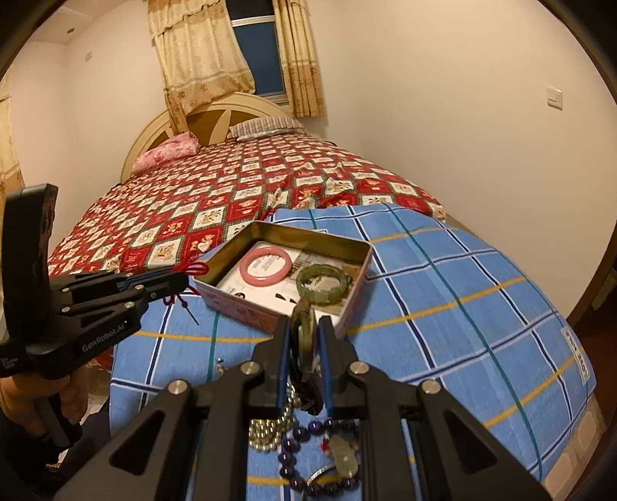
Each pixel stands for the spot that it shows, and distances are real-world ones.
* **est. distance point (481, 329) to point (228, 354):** 295 mm
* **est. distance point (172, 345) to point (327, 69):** 2533 mm
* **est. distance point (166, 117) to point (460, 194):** 2459 mm
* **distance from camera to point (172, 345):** 247 mm
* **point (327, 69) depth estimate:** 1734 mm
